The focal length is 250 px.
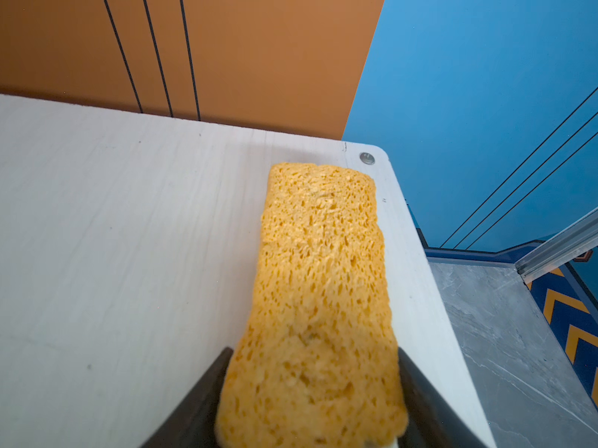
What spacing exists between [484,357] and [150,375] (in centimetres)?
59.4

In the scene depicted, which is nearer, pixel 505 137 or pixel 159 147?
pixel 159 147

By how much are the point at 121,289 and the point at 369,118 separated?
0.342 metres

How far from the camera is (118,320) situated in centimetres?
10.7

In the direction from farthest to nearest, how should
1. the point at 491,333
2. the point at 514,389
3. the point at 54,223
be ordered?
the point at 491,333 → the point at 514,389 → the point at 54,223

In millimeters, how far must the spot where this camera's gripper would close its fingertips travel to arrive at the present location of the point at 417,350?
54

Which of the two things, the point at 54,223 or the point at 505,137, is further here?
the point at 505,137

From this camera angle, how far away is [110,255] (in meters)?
0.123

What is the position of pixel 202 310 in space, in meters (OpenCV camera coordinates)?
(-0.042, 0.035, 0.114)

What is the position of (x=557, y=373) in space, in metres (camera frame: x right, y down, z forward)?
(0.517, 0.278, 0.476)

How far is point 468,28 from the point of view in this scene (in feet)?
0.882

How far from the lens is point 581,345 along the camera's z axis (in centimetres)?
52.7

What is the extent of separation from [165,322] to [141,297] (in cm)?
1.6

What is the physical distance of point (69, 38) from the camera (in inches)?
11.07

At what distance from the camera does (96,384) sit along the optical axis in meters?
0.093

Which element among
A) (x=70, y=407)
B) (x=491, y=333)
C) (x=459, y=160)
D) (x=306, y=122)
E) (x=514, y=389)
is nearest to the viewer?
(x=70, y=407)

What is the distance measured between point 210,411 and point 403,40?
1.156ft

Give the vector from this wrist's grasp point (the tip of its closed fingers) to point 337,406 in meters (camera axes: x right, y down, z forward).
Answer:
(0.006, -0.002, -0.025)

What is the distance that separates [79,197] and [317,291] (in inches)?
5.36

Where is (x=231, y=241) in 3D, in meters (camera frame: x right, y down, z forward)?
(-0.036, 0.008, 0.136)

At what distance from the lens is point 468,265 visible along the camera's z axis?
0.600 m

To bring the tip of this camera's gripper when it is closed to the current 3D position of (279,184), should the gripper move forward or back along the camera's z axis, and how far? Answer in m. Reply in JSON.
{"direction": "forward", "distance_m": 0.025}

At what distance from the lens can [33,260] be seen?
117 mm

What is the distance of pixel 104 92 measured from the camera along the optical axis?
1.069 ft

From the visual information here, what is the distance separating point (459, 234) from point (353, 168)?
50.6cm

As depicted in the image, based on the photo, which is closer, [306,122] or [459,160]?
[306,122]

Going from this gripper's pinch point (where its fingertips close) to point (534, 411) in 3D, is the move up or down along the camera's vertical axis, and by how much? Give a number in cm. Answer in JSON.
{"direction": "down", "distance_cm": 26.5}
